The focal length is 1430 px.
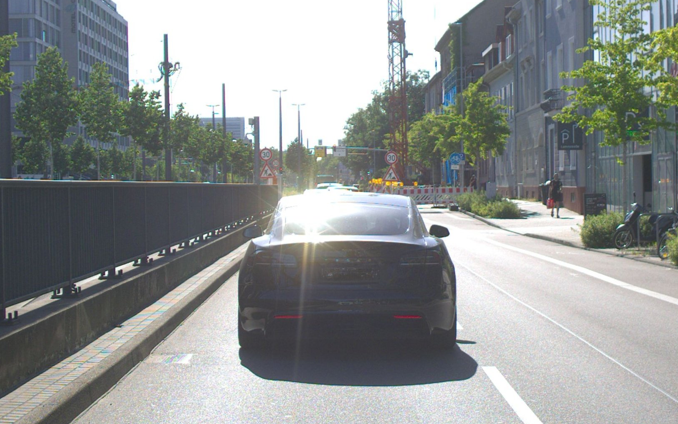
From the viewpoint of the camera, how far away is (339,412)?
32.0 ft

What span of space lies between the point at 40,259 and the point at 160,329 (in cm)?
298

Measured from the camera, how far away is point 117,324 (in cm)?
1318

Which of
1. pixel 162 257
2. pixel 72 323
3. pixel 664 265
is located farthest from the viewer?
pixel 664 265

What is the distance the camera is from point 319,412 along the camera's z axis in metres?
9.68

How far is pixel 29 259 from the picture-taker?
10.6 m

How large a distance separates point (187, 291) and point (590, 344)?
6186 millimetres

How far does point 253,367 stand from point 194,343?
190 cm

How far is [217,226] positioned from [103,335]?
1275 cm

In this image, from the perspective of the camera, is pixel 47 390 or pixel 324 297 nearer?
pixel 47 390

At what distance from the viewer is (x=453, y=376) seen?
11.6 meters

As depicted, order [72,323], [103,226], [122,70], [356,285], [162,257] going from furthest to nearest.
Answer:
1. [122,70]
2. [162,257]
3. [103,226]
4. [356,285]
5. [72,323]

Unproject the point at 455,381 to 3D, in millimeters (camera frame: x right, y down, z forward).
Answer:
(916, 1326, 11264)

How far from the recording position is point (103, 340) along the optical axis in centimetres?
1235

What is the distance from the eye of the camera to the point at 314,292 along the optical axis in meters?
11.7

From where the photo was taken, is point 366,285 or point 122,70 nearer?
point 366,285

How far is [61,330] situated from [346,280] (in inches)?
97.4

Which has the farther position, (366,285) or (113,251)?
(113,251)

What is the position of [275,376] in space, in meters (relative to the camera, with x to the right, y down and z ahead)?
(-0.51, 1.31, 11.46)

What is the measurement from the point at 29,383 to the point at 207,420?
49.0 inches

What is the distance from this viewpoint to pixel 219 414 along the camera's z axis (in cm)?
960

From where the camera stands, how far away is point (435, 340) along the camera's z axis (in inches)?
466

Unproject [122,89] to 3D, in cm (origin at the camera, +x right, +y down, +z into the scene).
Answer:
(-862, -485, 5705)
